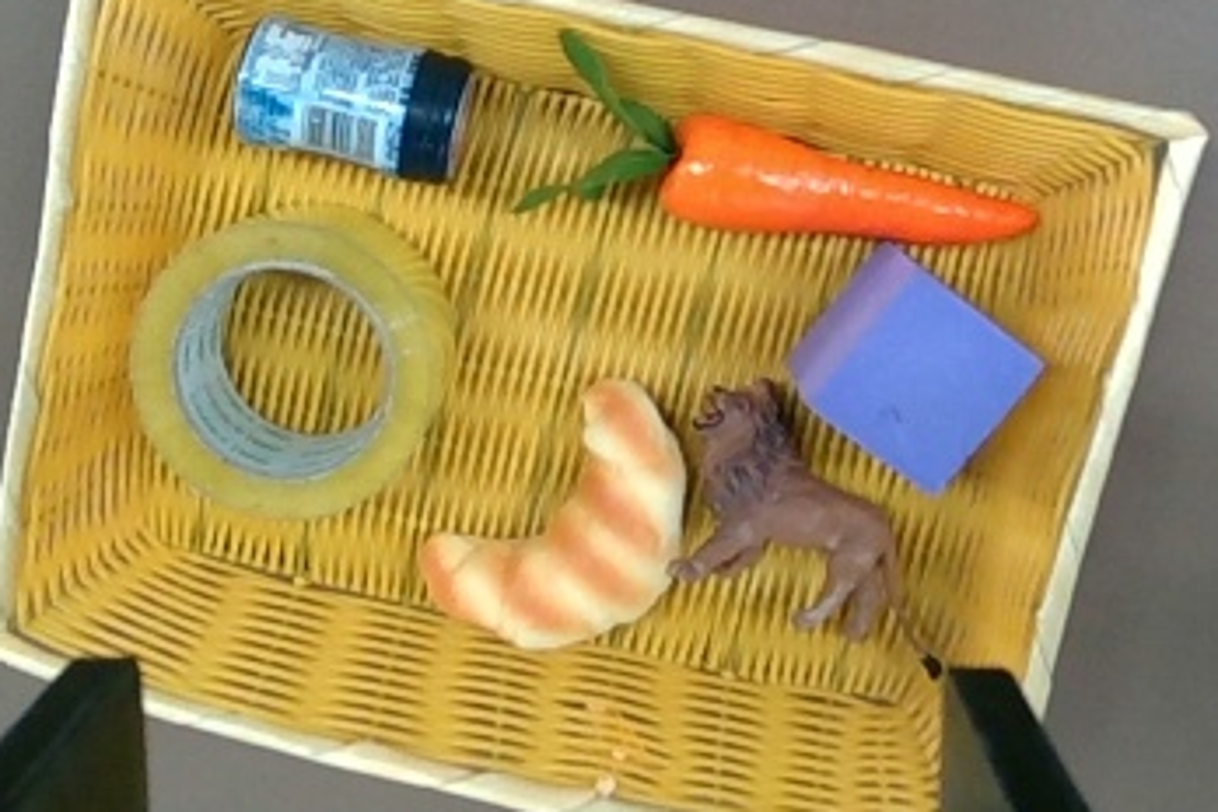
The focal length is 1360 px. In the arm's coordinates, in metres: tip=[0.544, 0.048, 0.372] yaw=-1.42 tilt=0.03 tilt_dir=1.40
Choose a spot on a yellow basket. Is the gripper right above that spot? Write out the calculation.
Yellow basket: pixel (726, 726)
Spot straight below the gripper: (637, 256)
Offset right in the picture ≈ 0.033 m
Offset up in the picture ≈ -0.182 m
Picture right, in the arm's axes = (cos(yaw), sin(yaw)) = (cos(-1.42), sin(-1.42)) = (0.150, -0.989)
Picture up, in the arm's axes = (-sin(yaw), cos(yaw)) = (0.989, 0.150)
Move = offset right · picture right + offset up · picture up = 0.033 · (0.150, -0.989) + (-0.182) · (0.989, 0.150) = (-0.175, -0.060) m
Target = tip + move = (0.544, 0.048) + (-0.175, -0.060) = (0.369, -0.012) m
Length of the move = √((-0.175)² + (-0.060)²) = 0.185 m
Lined up (within 0.02 m)? 0.185 ≥ 0.02, so no
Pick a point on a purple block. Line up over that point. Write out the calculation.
Purple block: pixel (904, 365)
Spot straight below the gripper: (637, 256)
Offset right in the picture ≈ 0.094 m
Offset up in the picture ≈ -0.029 m
Picture right, in the arm's axes = (cos(yaw), sin(yaw)) = (cos(-1.42), sin(-1.42)) = (0.150, -0.989)
Picture up, in the arm's axes = (-sin(yaw), cos(yaw)) = (0.989, 0.150)
Move = offset right · picture right + offset up · picture up = 0.094 · (0.150, -0.989) + (-0.029) · (0.989, 0.150) = (-0.015, -0.097) m
Target = tip + move = (0.544, 0.048) + (-0.015, -0.097) = (0.529, -0.049) m
Length of the move = √((-0.015)² + (-0.097)²) = 0.098 m
Lined up before the move (within 0.02 m)? 0.098 ≥ 0.02, so no
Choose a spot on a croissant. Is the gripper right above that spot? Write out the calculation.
Croissant: pixel (554, 586)
Spot straight below the gripper: (637, 256)
Offset right in the picture ≈ -0.033 m
Offset up in the picture ≈ -0.121 m
Picture right, in the arm's axes = (cos(yaw), sin(yaw)) = (cos(-1.42), sin(-1.42)) = (0.150, -0.989)
Picture up, in the arm's axes = (-sin(yaw), cos(yaw)) = (0.989, 0.150)
Move = offset right · picture right + offset up · picture up = -0.033 · (0.150, -0.989) + (-0.121) · (0.989, 0.150) = (-0.125, 0.014) m
Target = tip + move = (0.544, 0.048) + (-0.125, 0.014) = (0.419, 0.062) m
Length of the move = √((-0.125)² + 0.014²) = 0.126 m
Lined up (within 0.02 m)? 0.126 ≥ 0.02, so no
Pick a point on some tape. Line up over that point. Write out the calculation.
Tape: pixel (211, 435)
Spot straight below the gripper: (637, 256)
Offset right in the picture ≈ -0.158 m
Offset up in the picture ≈ -0.060 m
Picture right, in the arm's axes = (cos(yaw), sin(yaw)) = (cos(-1.42), sin(-1.42)) = (0.150, -0.989)
Picture up, in the arm's axes = (-sin(yaw), cos(yaw)) = (0.989, 0.150)
Move = offset right · picture right + offset up · picture up = -0.158 · (0.150, -0.989) + (-0.060) · (0.989, 0.150) = (-0.083, 0.147) m
Target = tip + move = (0.544, 0.048) + (-0.083, 0.147) = (0.461, 0.195) m
Length of the move = √((-0.083)² + 0.147²) = 0.169 m
Lined up before the move (within 0.02 m)? 0.169 ≥ 0.02, so no
